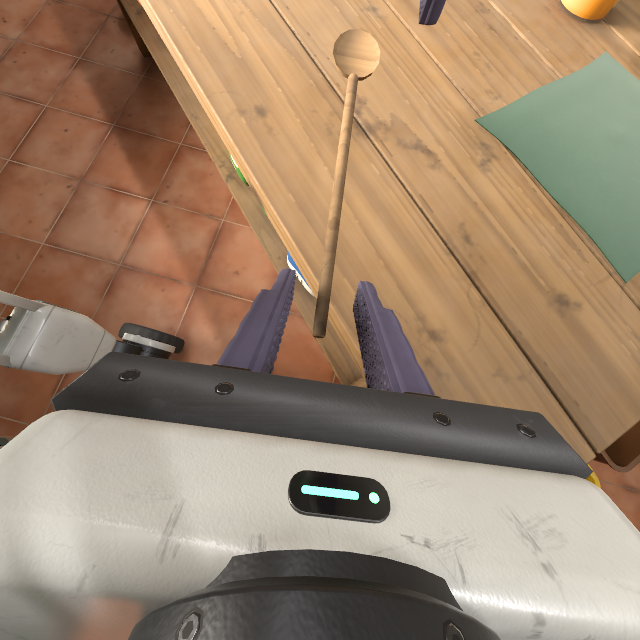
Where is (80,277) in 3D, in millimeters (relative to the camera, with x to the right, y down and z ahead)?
(-994, -176, 1141)

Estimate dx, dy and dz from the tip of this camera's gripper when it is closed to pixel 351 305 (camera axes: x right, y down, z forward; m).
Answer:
(0.028, 0.008, 0.069)

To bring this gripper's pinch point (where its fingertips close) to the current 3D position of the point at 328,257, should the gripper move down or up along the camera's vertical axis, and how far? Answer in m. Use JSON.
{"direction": "up", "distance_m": 0.026}

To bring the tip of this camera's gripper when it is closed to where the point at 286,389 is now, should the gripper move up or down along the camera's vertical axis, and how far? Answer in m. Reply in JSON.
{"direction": "down", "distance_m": 0.041}

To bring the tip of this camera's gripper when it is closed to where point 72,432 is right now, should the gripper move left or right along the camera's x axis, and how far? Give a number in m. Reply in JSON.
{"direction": "left", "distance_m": 0.052}

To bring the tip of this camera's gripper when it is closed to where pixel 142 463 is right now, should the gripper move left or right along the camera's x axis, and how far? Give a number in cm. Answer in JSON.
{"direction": "left", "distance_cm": 3.7}

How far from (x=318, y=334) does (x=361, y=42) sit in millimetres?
310

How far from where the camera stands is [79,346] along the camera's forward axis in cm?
54.1

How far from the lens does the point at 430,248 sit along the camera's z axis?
0.298 m

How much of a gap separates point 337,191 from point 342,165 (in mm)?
27

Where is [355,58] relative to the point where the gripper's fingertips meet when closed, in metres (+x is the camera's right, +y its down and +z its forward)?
(0.032, -0.240, 0.069)

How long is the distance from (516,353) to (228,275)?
1116 mm

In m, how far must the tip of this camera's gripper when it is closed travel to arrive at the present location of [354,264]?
0.093

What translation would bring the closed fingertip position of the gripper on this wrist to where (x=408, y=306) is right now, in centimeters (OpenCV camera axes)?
(8.6, 0.9, 7.3)

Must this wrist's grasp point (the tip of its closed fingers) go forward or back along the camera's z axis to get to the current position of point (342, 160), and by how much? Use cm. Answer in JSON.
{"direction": "forward", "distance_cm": 3.1}

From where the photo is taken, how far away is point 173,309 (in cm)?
113.9

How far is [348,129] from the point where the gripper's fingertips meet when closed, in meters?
0.156

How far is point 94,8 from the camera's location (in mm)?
1500

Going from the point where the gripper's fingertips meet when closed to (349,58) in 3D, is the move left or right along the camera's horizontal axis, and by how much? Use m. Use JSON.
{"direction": "right", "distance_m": 0.026}

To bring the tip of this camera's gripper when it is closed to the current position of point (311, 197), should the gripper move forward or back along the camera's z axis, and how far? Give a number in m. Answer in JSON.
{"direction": "forward", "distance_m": 0.095}
